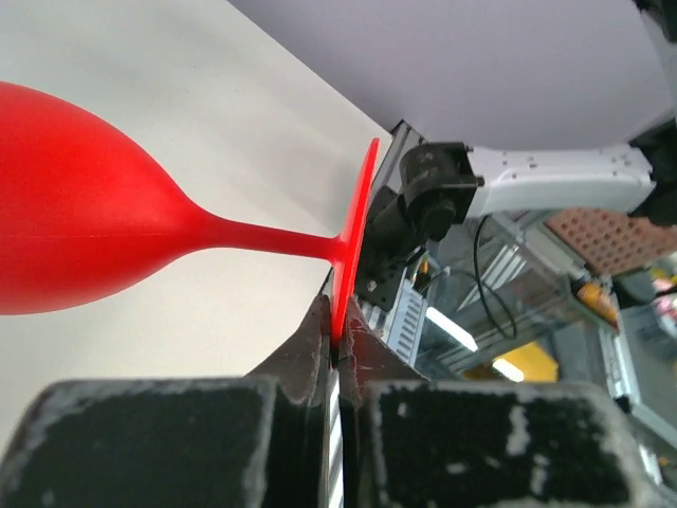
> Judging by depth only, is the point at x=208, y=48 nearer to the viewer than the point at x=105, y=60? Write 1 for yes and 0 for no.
0
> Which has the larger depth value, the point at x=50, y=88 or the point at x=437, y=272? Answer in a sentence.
It's the point at x=437, y=272.
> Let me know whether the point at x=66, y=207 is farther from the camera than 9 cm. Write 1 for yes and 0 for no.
1
